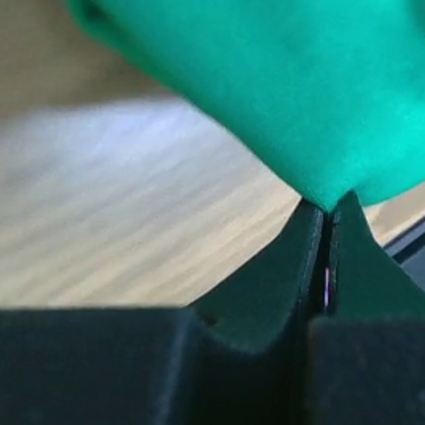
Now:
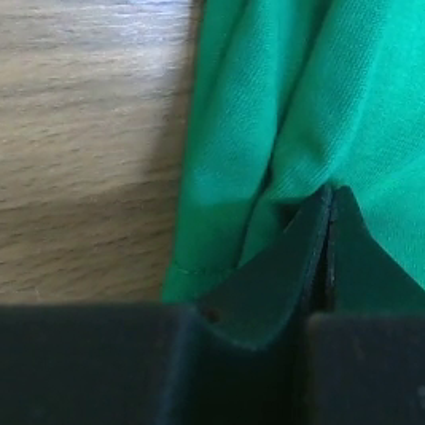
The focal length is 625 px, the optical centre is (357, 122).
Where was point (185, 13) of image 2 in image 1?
out of view
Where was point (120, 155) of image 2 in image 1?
out of view
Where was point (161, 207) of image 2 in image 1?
out of view
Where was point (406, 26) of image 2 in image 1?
out of view
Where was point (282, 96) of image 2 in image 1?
out of view
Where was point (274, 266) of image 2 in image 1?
on the gripper
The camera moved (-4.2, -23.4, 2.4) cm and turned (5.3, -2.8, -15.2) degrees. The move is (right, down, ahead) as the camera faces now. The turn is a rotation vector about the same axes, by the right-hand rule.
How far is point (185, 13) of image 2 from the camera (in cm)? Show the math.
Match in image 1: out of view, so can't triangulate
Depth ≈ 12.7 cm
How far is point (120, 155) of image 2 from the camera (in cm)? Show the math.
Match in image 1: out of view, so can't triangulate
Depth ≈ 12.6 cm
